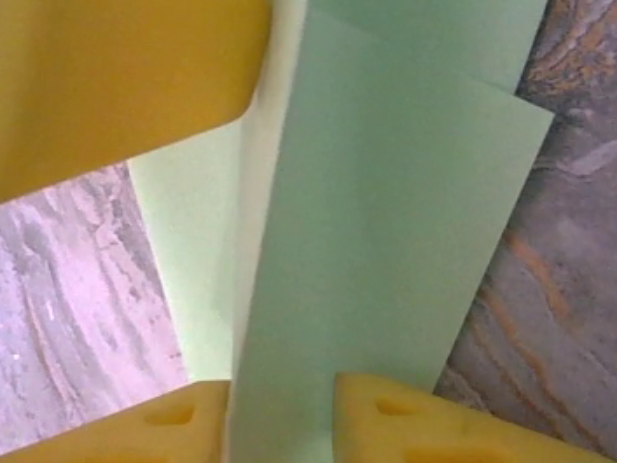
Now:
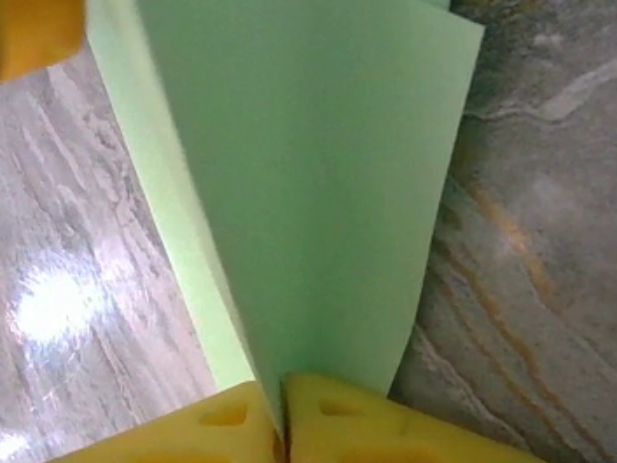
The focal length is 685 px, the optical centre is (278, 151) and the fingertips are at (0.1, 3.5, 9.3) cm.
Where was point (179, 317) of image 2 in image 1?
[159, 340]
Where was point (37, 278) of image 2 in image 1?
out of view
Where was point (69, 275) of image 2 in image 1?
[16, 297]
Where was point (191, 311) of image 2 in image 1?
[179, 335]
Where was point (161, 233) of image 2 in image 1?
[156, 256]
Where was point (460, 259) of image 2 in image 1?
[485, 288]
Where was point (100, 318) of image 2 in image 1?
[52, 343]
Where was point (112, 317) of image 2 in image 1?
[69, 341]
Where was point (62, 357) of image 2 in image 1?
out of view
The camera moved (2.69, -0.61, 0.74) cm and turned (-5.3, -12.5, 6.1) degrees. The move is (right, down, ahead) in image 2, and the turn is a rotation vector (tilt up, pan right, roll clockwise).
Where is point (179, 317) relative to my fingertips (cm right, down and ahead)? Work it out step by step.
In image 1: (159, 340)
Lens distortion: small
Without the rotation = (159, 340) rotated by (5.3, 12.5, -6.1) degrees = (327, 275)
Shift in x = 327 - 179 = 148 px
Pixels from centre = 327 - 278 = 49 px
Depth = (focal length · move right - pixels from centre · move ahead) / shift = (685 · 2.69 - 49 · 0.74) / 148 = (1842.65 - 36.26) / 148 = 1806.39 / 148 = 12.2 cm
Right of the camera = (x - centre x) · depth / focal length = (179 - 278) · 12.2 / 685 = -1.8 cm
Down from the camera = (y - centre y) · depth / focal length = (317 - 151) · 12.2 / 685 = 3.0 cm
From the fingertips = (right, down, depth) - fingertips = (-1.8, 3.0, 12.2) - (0.1, 3.5, 9.3) = (-1.9, -0.5, 2.9) cm
Between the fingers? no
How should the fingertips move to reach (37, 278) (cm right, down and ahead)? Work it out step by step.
In image 1: out of view, so can't triangulate
Estimated depth ≈ 17.1 cm
Right of the camera = (x - centre x) · depth / focal length = (37 - 278) · 17.1 / 685 = -6.0 cm
Down from the camera = (y - centre y) · depth / focal length = (278 - 151) · 17.1 / 685 = 3.2 cm
From the fingertips = (right, down, depth) - fingertips = (-6.0, 3.2, 17.1) - (0.1, 3.5, 9.3) = (-6.1, -0.3, 7.8) cm
Between the fingers? no
